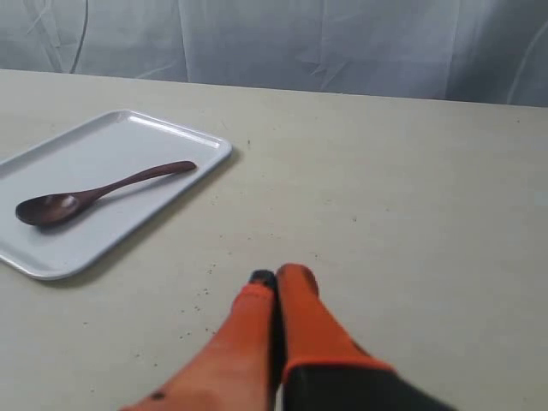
Q: distance between the tray at (103, 141) and the point at (14, 271)? 20.9 cm
Compare the depth of the point at (243, 134) and the point at (408, 49); which is closer to the camera? the point at (243, 134)
The tray at (103, 141) is further than the point at (187, 252) by how much? 14.5 cm
what's the real distance the point at (34, 67) to the point at (485, 263) 86.5 cm
Which one is deeper in the image, the point at (34, 67) or the point at (485, 263)? the point at (34, 67)
Now find how far the point at (99, 253) is from the point at (243, 134). 25.1 cm
